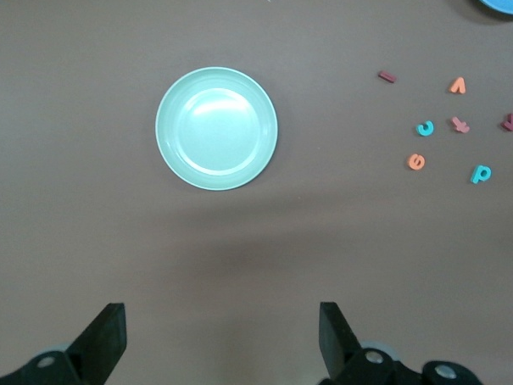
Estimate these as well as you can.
Report the distance the green plate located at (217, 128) lies ahead of the fingertips along the gripper's heading. (Unit: inches) Number only. 15.6
Across and up/down, how far is the green plate from where the TCP is pointing? (Unit: inches) Number only. Count left and up as positive. (1.4, 4.8)
